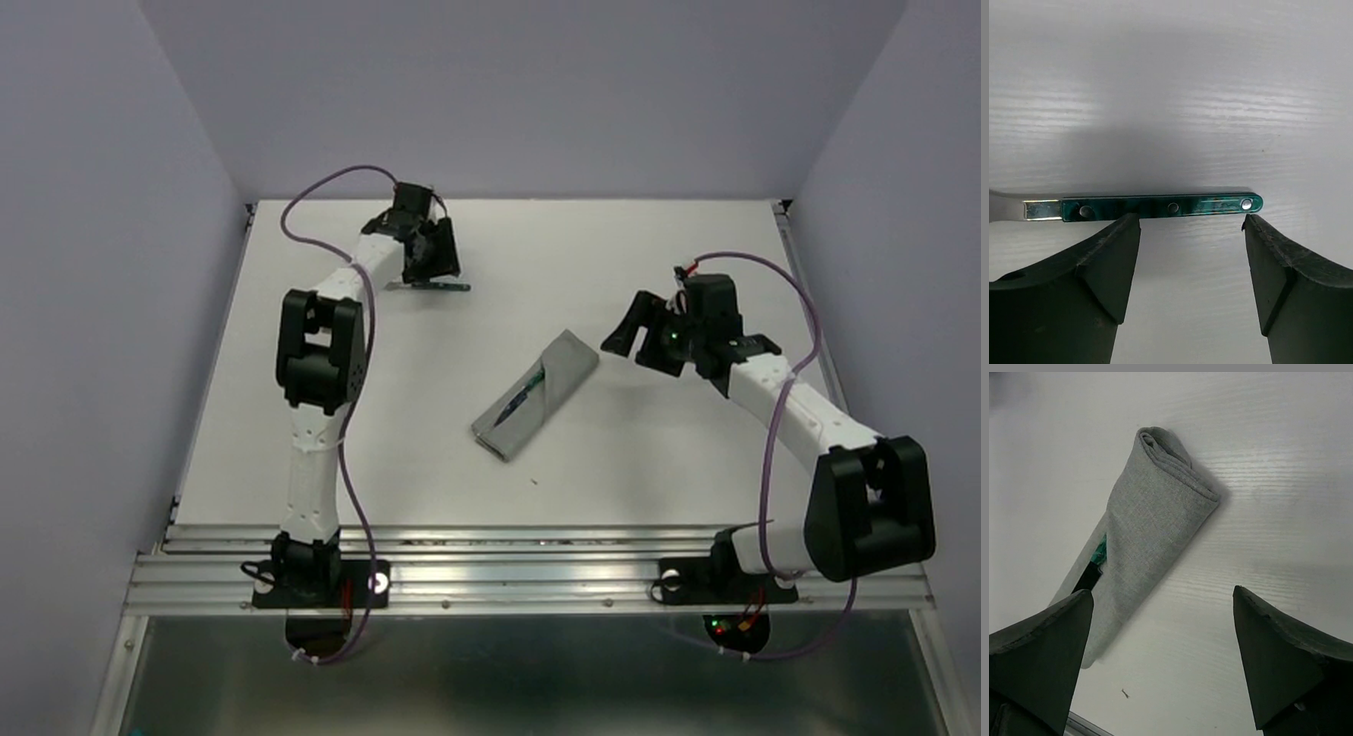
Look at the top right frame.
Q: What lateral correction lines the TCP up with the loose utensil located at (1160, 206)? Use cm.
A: left: 1.9 centimetres
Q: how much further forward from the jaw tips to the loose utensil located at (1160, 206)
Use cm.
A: 1.5 centimetres
